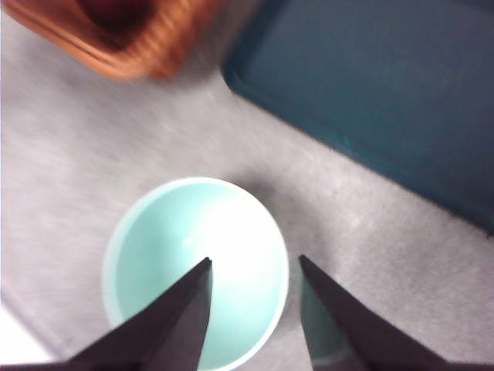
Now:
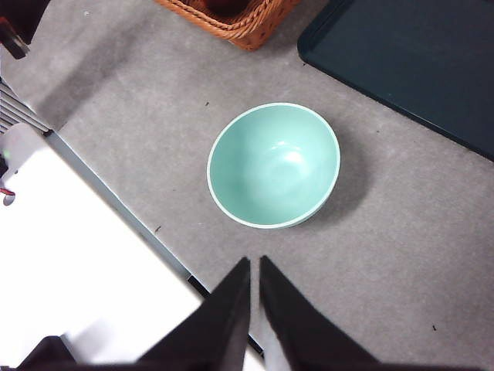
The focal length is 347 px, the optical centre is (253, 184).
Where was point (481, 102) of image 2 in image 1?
[465, 148]
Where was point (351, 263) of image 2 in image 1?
out of view
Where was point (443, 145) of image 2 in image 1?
[420, 211]
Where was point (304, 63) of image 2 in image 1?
[233, 95]
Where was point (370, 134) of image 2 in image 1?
[326, 197]
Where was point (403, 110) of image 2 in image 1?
[366, 163]
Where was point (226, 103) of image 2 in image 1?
[136, 155]
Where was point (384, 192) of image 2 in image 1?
[350, 279]
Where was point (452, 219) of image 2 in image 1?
[440, 317]
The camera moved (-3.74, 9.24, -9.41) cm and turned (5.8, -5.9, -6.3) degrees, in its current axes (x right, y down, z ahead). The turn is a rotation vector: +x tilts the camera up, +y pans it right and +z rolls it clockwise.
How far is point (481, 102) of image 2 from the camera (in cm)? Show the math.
In image 1: (465, 148)
Lens distortion: small
Without the rotation = (465, 148) rotated by (-5.8, 5.9, 6.3) degrees = (518, 209)
Disparity in y = 209 - 102 = 107 px
Pixels from centre = 209 - 184 = 25 px
Depth = (focal length · move down - pixels from centre · move ahead) / disparity = (347 · 9.24 - 25 · (-9.41)) / 107 = (3206.28 - (-235.25)) / 107 = 3441.53 / 107 = 32.2 cm
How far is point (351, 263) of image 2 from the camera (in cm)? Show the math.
In image 1: out of view, so can't triangulate
Estimated depth ≈ 31.0 cm
